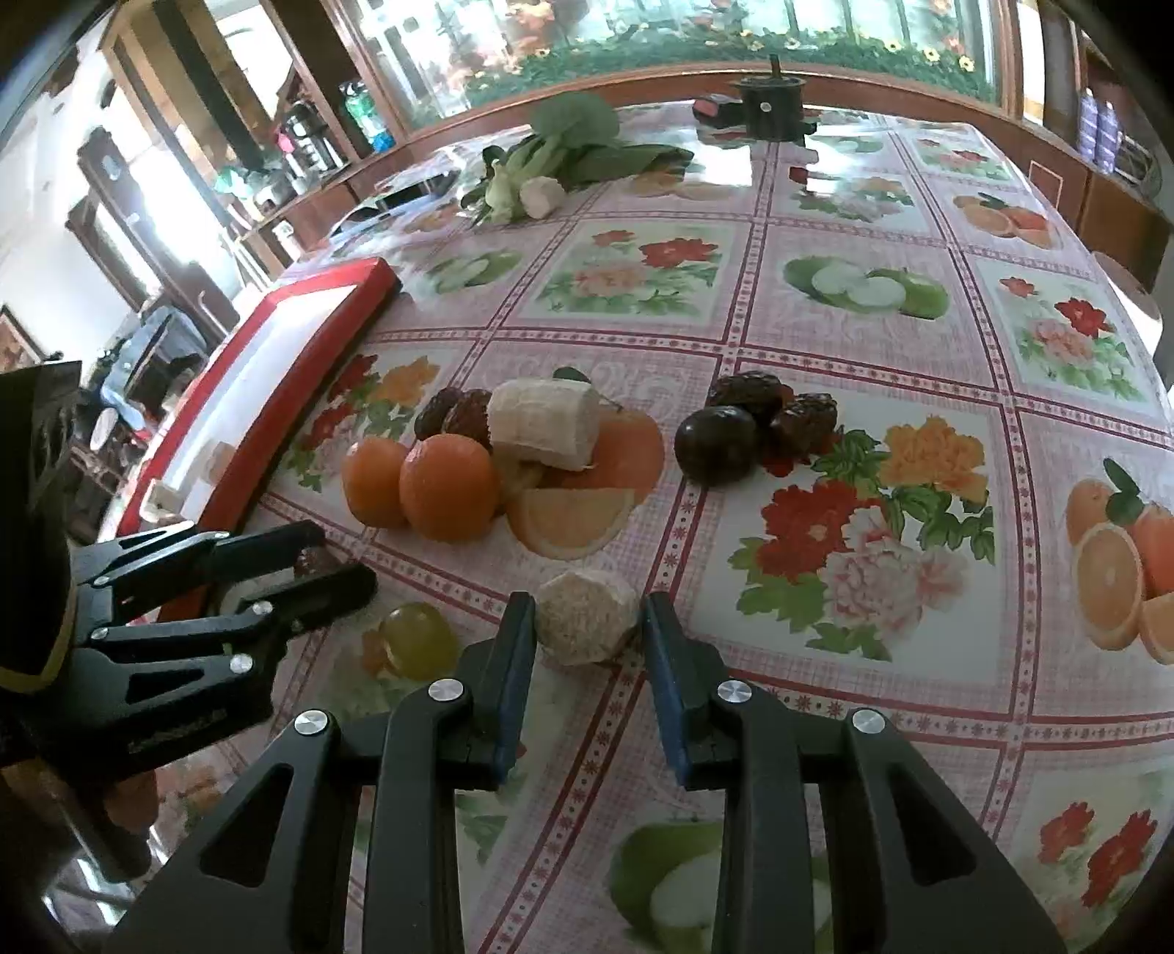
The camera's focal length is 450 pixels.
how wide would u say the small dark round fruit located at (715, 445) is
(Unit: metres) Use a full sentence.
A gripper closing on the small dark round fruit located at (715, 445) needs an opening of about 0.026 m.
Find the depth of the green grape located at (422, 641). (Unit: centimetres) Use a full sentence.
From the viewpoint of this photo, the green grape located at (422, 641) is 12.8 cm away.
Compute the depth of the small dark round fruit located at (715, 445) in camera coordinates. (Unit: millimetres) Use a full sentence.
The small dark round fruit located at (715, 445) is at a depth of 131 mm.
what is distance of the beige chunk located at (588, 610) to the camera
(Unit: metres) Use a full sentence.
The beige chunk located at (588, 610) lies at roughly 0.110 m from the camera.
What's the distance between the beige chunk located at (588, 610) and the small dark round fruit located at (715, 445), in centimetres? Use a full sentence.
The vector from the beige chunk located at (588, 610) to the small dark round fruit located at (715, 445) has a length of 6.2 cm.
